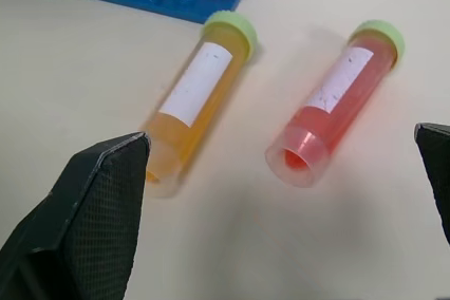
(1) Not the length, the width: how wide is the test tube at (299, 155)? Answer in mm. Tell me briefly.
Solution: To fit around the test tube at (299, 155), the fingers should spread 24 millimetres.
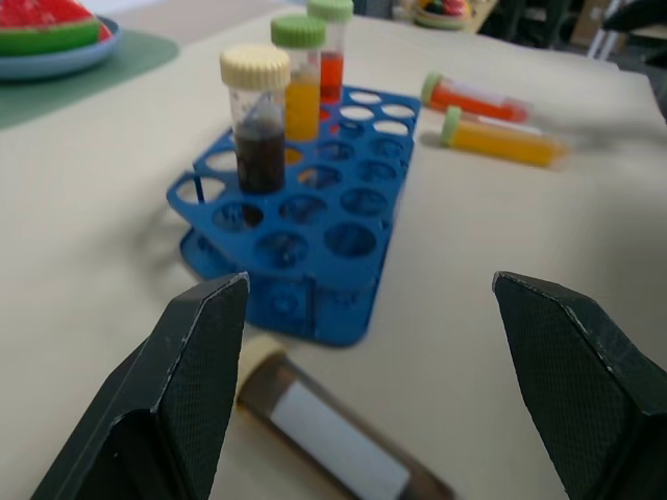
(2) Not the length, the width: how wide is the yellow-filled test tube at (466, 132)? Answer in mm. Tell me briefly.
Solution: To fit around the yellow-filled test tube at (466, 132), the fingers should spread 33 millimetres.
